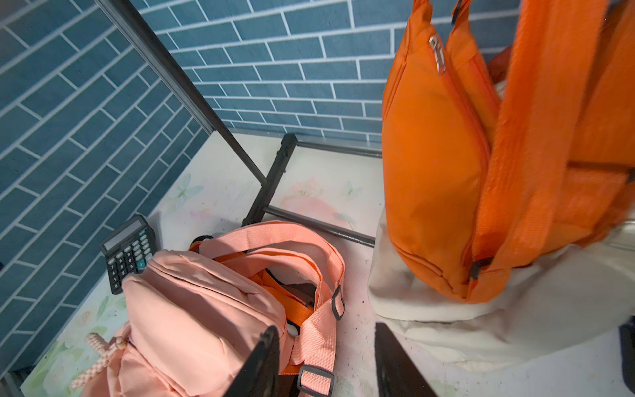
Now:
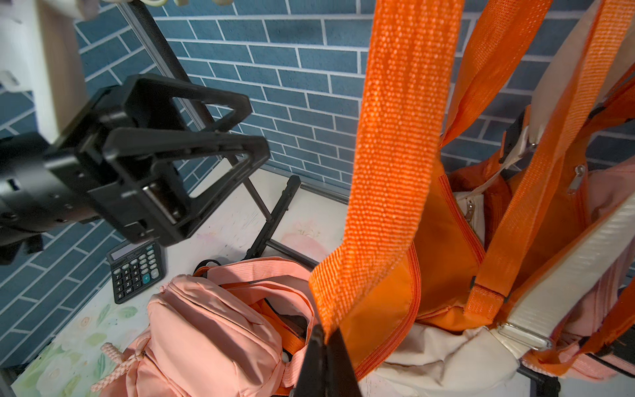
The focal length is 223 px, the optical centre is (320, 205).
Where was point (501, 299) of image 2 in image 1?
[618, 180]
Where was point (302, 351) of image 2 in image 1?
[309, 320]
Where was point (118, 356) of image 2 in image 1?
[102, 347]
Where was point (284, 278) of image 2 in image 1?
[286, 244]
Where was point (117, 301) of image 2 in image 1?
[114, 291]
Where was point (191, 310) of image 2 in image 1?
[173, 285]
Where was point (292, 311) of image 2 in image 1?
[298, 279]
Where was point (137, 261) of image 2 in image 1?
[130, 248]
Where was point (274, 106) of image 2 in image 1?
[250, 45]
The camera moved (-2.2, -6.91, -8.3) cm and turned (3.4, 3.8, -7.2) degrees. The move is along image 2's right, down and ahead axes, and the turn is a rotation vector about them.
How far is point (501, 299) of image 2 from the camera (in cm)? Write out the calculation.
In image 1: (618, 180)
Lens distortion: small
Without the rotation = (618, 180) rotated by (-3.4, -3.8, 7.2) degrees = (580, 228)
Parallax in x = 580 - 501 = 79 px
Pixels from centre = 580 - 320 = 260 px
Depth = (focal length * move right - pixels from centre * move ahead) / parallax = (223 * (-2.2) - 260 * (-8.3)) / 79 = (-490.6 - (-2158)) / 79 = 1667.4 / 79 = 21.1 cm
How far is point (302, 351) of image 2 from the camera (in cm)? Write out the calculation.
In image 1: (309, 320)
Lens distortion: small, but non-square pixels can throw off triangulation
Depth by eye: about 36.7 cm
